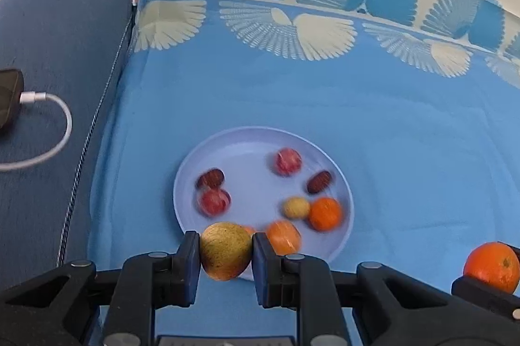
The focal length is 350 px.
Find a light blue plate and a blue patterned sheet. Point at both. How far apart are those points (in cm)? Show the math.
Light blue plate: pixel (238, 147), depth ≈ 43.5 cm
Blue patterned sheet: pixel (403, 133), depth ≈ 49.1 cm
Gap across the image ≈ 25.8 cm
Depth gap = 49.1 − 43.5 = 5.6 cm
Distance = √(gap across the image² + depth gap²) = √(25.8² + 5.6²) = 26.4 cm
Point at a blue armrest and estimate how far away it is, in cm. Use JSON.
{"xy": [1, 199], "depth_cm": 22.7}
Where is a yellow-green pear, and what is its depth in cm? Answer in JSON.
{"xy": [226, 249], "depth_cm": 13.3}
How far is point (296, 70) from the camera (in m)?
0.566
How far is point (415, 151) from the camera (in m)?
0.470
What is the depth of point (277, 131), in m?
0.439
